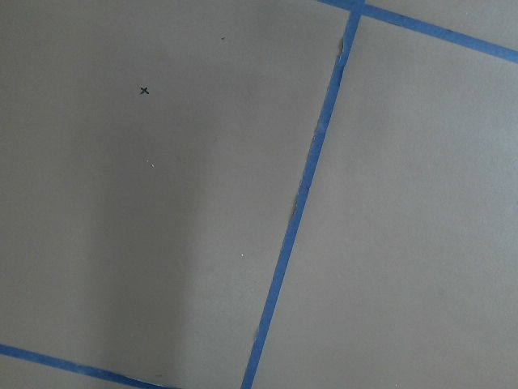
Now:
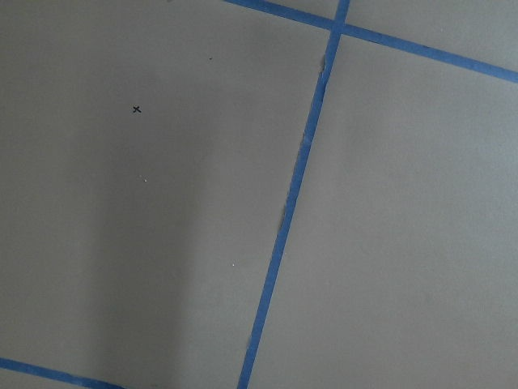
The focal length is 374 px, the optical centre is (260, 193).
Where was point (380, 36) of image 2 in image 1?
[401, 18]
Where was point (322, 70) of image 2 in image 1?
[340, 53]
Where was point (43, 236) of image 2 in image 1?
[45, 221]
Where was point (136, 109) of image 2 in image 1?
[144, 91]
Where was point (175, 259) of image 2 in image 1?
[182, 248]
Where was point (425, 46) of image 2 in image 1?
[448, 30]
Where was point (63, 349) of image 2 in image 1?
[66, 337]
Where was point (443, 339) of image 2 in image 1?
[456, 335]
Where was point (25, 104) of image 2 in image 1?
[27, 82]
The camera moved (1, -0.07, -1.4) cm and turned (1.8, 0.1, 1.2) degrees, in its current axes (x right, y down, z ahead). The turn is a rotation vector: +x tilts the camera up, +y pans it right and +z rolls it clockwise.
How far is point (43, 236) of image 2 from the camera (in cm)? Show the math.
Match in image 1: (45, 221)
Lens distortion: small
Corrected for the turn = (45, 221) rotated by (-1.8, -0.1, -1.2) degrees = (44, 237)
Shift in x = 44 - 43 = 1 px, too small to triangulate
Depth by eye ≈ 36.3 cm
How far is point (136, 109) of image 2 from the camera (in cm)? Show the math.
Match in image 1: (144, 91)
Lens distortion: small
Corrected for the turn = (144, 91) rotated by (-1.8, -0.1, -1.2) degrees = (142, 106)
Shift in x = 142 - 136 = 6 px, too small to triangulate
Depth by eye ≈ 35.7 cm
